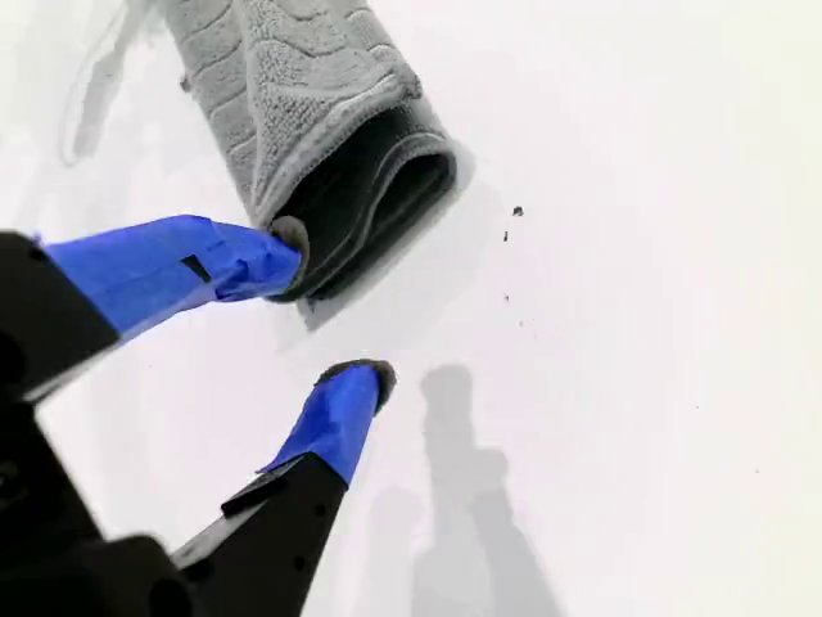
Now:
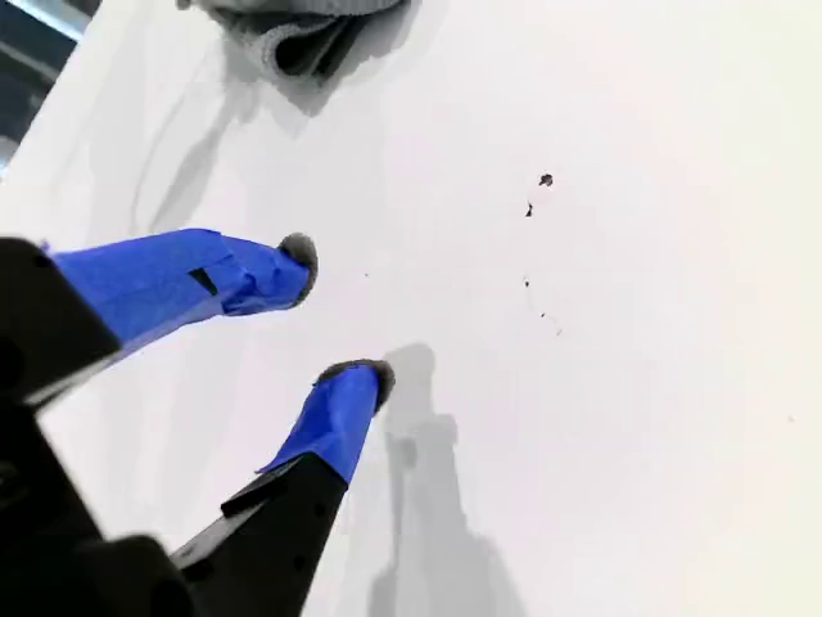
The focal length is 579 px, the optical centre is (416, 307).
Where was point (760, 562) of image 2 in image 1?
[701, 519]
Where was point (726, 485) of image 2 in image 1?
[678, 467]
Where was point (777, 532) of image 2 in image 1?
[712, 499]
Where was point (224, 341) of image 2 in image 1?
[249, 350]
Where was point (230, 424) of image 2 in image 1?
[265, 423]
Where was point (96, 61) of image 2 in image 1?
[60, 54]
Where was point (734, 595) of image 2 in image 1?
[684, 541]
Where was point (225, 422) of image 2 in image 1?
[259, 421]
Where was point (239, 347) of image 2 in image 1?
[266, 356]
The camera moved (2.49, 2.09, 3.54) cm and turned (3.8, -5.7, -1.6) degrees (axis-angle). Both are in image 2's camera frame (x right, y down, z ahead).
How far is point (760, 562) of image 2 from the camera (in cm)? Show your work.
In image 1: (701, 519)
Lens distortion: small
Corrected for the turn = (701, 519) rotated by (-3.8, 5.7, 1.6) degrees = (779, 587)
Shift in y = 587 - 562 = 25 px
Pixels from centre = 587 - 307 = 280 px
Depth = (focal length * move down - pixels from centre * move ahead) / shift = (579 * 2.09 - 280 * 3.54) / 25 = (1210.11 - 991.2) / 25 = 218.91 / 25 = 8.8 cm
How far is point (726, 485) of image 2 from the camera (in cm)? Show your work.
In image 1: (678, 467)
Lens distortion: small
Corrected for the turn = (678, 467) rotated by (-3.8, 5.7, 1.6) degrees = (752, 528)
Shift in y = 528 - 485 = 43 px
Pixels from centre = 528 - 307 = 221 px
Depth = (focal length * move down - pixels from centre * move ahead) / shift = (579 * 2.09 - 221 * 3.54) / 43 = (1210.11 - 782.34) / 43 = 427.77 / 43 = 9.9 cm
